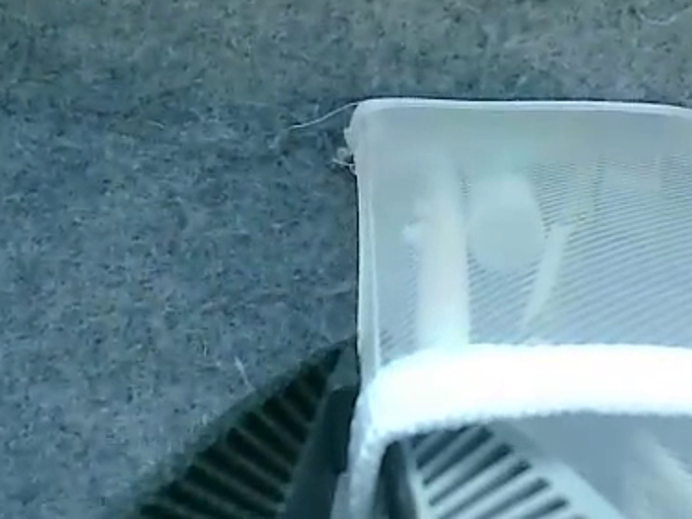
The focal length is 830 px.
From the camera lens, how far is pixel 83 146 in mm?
278

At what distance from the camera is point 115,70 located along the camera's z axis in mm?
279

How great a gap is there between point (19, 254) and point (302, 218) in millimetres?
93

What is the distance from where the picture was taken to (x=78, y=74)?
11.01 inches

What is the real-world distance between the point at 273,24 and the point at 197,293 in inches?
3.66

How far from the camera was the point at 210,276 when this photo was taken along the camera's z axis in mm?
273

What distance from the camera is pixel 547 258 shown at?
23.2 centimetres

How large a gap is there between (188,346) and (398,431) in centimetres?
17.6

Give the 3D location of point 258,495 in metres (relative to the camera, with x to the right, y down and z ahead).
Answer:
(-0.010, 0.028, 0.098)

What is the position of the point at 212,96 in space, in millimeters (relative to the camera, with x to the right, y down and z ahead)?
(-44, -54, 277)

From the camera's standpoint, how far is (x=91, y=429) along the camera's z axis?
271mm

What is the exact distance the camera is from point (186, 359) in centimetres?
27.2

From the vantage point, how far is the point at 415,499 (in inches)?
3.83

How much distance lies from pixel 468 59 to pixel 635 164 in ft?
0.22

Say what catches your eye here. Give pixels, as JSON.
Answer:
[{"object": "white mesh pouch", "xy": [663, 262]}]
